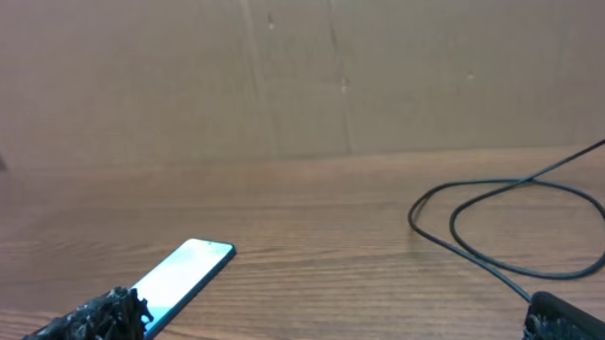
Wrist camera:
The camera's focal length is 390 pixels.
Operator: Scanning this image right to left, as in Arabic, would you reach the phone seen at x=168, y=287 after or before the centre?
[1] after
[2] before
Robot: 1
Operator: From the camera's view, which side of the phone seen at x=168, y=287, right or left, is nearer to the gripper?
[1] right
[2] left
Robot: 1
